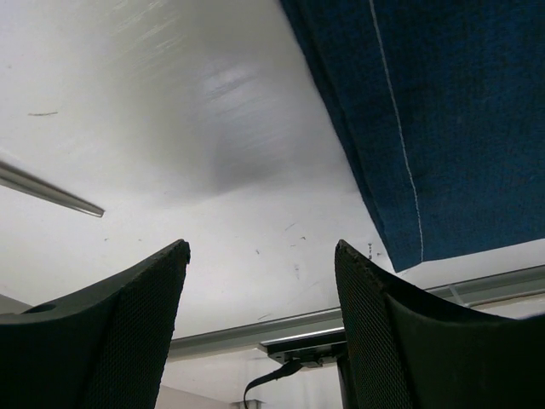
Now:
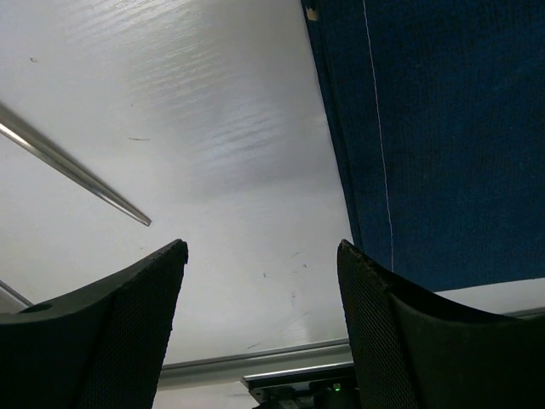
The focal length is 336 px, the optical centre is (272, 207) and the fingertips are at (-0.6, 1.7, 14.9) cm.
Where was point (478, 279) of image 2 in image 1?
[536, 234]
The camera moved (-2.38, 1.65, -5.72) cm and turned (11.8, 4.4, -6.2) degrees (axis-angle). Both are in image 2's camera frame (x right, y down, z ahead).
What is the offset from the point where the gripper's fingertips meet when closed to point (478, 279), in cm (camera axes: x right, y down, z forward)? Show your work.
Same point in image 1: (536, 234)
Lens distortion: small
Corrected for the turn = (536, 234) rotated by (-11.8, -4.4, 6.2) degrees = (499, 329)
Shift in y = 329 − 279 = 50 px
Pixels from centre = 329 − 207 = 122 px
Depth = (focal length × move down − pixels from centre × move ahead) / shift = (336 × 1.65 − 122 × (-5.72)) / 50 = (554.4 − (-697.84)) / 50 = 1252.24 / 50 = 25.0 cm
Right of the camera ≈ 15.5 cm
Down from the camera ≈ 5.4 cm
Offset = (right, down, depth) − fingertips = (15.5, 5.4, 25.0) − (-0.6, 1.7, 14.9) = (16.1, 3.7, 10.1) cm
If I closed now, would that point be between the fingertips? no
